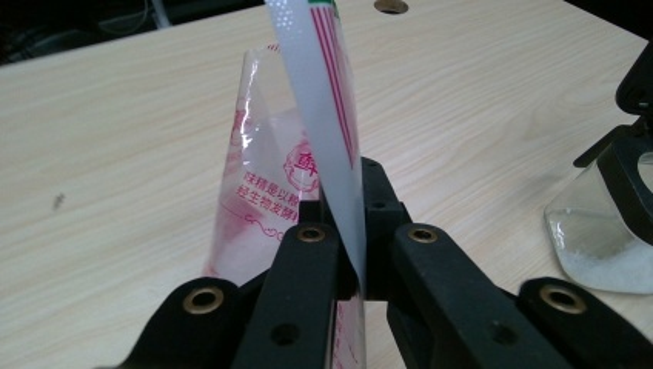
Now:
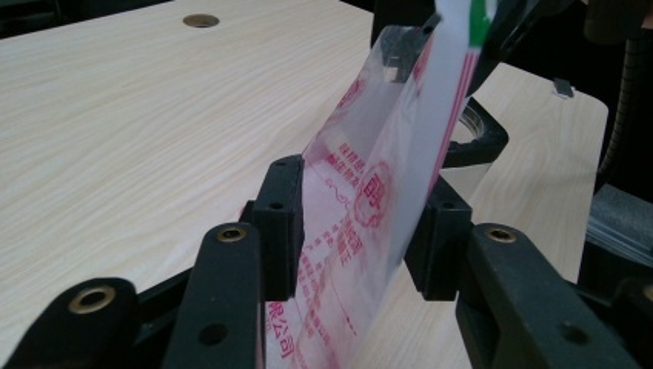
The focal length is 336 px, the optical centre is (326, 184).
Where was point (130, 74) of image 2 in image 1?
hidden
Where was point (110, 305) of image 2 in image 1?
on the gripper
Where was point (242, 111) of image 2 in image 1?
[426, 115]
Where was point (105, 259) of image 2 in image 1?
hidden
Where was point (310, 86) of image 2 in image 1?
[498, 98]
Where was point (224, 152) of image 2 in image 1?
[405, 157]
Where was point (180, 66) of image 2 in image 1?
[370, 56]
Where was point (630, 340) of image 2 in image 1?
on the gripper
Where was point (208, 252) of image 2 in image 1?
on the gripper
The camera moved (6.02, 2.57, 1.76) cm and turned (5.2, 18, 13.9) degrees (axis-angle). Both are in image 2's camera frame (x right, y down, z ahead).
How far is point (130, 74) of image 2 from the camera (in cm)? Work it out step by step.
In image 1: hidden, so can't triangulate
Estimated depth ~ 35.3 cm
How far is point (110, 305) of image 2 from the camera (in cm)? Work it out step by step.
In image 1: it moves with the camera, so can't triangulate
Estimated depth ~ 5.5 cm
